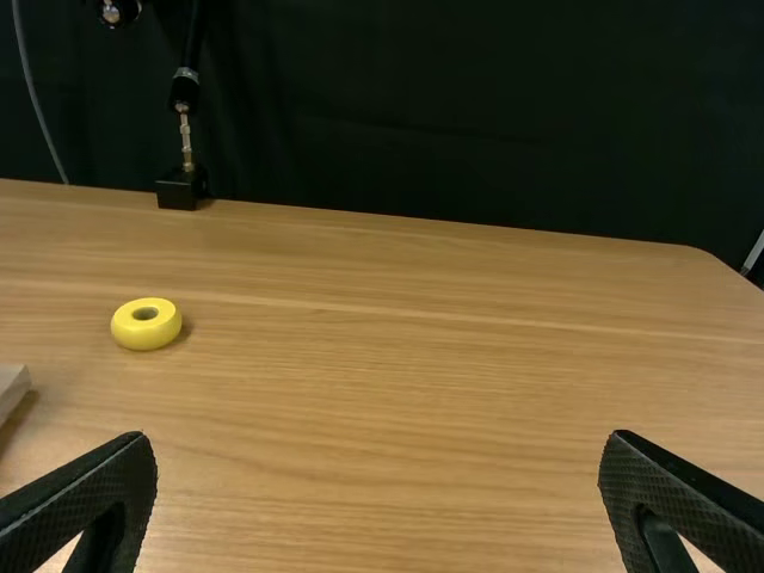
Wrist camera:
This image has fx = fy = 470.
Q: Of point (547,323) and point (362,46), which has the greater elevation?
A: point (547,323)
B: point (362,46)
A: B
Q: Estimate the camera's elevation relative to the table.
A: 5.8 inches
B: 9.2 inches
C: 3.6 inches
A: B
